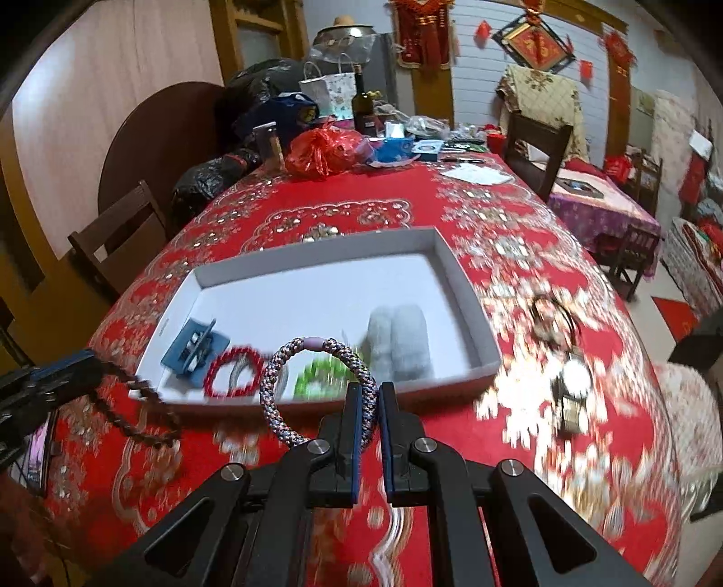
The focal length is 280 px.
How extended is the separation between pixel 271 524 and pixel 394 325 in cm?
17.1

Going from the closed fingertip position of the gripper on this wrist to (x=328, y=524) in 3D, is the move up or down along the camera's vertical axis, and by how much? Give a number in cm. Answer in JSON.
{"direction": "down", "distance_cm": 9.8}

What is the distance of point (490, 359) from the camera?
19.9 cm

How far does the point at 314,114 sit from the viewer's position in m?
0.725

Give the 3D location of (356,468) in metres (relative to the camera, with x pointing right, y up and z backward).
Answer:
(-0.002, -0.043, -0.074)

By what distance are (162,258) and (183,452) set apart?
474 millimetres

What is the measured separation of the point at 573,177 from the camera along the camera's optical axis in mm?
1437

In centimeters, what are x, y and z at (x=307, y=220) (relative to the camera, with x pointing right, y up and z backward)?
(-10.0, 17.8, -46.1)

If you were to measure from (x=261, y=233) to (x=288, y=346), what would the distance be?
1.283ft

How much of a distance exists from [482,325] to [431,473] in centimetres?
17.0

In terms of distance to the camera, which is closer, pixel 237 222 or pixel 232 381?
pixel 232 381

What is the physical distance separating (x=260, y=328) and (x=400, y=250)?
19.0 cm

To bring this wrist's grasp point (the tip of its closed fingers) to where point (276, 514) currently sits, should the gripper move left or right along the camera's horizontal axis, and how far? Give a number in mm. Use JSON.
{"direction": "left", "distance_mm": 22}

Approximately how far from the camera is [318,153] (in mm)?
615

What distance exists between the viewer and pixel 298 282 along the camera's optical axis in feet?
1.076

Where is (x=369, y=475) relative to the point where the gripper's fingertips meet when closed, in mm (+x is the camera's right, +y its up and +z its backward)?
(3, -69, -42)

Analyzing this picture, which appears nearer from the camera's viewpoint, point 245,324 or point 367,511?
point 367,511

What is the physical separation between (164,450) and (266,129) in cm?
83.2

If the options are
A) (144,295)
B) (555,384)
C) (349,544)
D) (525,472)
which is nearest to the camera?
(525,472)

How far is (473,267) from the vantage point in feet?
1.027

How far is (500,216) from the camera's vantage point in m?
0.401

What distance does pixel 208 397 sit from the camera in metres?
0.222

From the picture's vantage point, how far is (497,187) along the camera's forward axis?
0.499 metres

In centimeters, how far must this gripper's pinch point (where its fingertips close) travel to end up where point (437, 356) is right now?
11.9

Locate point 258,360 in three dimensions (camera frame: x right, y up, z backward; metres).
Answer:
(-0.094, -0.035, -0.236)

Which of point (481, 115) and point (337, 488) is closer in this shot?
point (337, 488)

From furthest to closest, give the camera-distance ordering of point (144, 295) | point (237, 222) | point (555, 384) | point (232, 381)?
point (237, 222) → point (144, 295) → point (232, 381) → point (555, 384)
